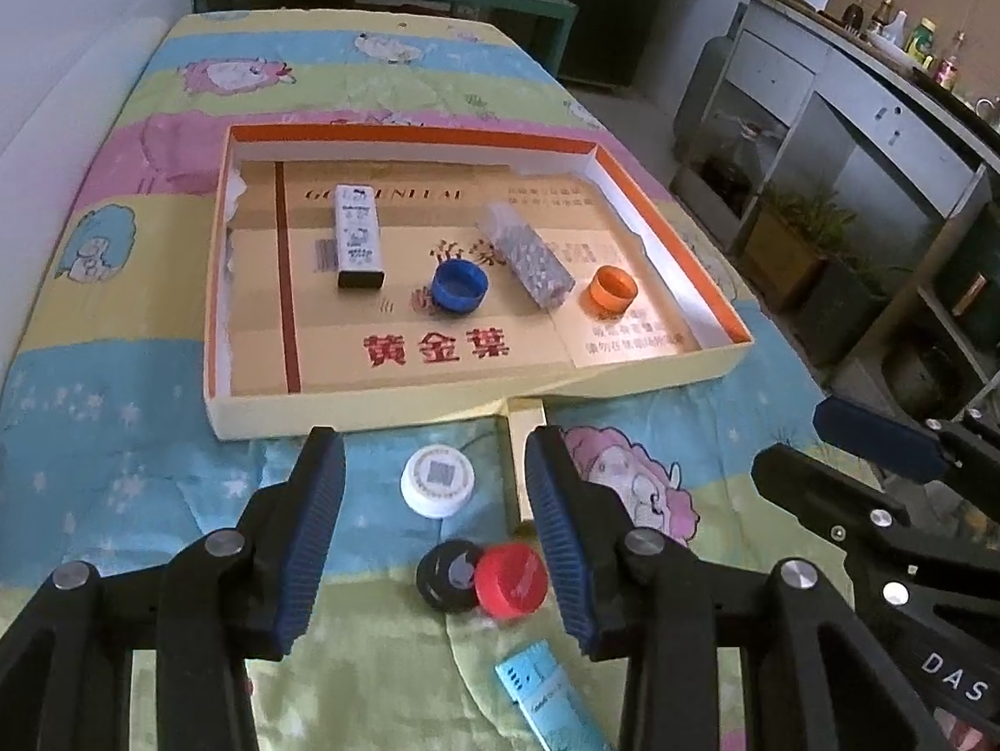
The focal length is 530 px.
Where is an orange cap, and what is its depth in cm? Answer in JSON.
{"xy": [613, 289], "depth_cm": 32.8}
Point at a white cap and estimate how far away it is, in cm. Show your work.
Pixel: (437, 479)
Edges: (409, 508), (464, 453)
Size in pixels = sqrt((464 - 409)**2 + (508 - 453)**2) = 78 px
True size ~ 3.2 cm
Distance = focal length * true size / size in pixels = 530 * 3.2 / 78 = 21.7 cm
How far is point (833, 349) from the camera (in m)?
1.057
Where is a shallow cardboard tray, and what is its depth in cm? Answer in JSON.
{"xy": [658, 378], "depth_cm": 26.8}
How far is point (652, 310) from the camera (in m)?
0.329
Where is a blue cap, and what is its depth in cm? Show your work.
Pixel: (458, 287)
Edges: (432, 277), (484, 296)
Size in pixels = sqrt((484 - 432)**2 + (296 - 277)**2) = 55 px
True size ~ 3.1 cm
Distance = focal length * true size / size in pixels = 530 * 3.1 / 55 = 29.9 cm
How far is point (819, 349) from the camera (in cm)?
109.8
